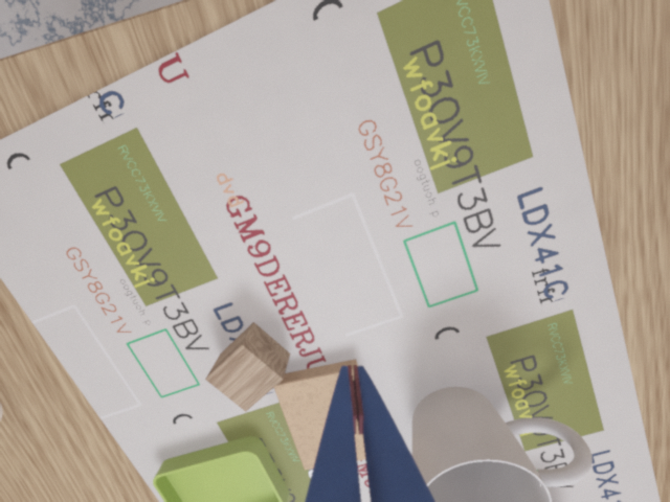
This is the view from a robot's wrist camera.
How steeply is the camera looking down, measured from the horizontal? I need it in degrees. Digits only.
72

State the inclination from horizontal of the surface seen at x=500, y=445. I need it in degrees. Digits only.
86

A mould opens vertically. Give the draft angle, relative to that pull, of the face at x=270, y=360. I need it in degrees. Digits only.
1

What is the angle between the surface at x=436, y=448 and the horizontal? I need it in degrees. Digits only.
86

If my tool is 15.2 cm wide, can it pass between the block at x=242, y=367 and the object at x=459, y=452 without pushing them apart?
Nope.

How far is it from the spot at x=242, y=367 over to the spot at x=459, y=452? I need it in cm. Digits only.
14.7

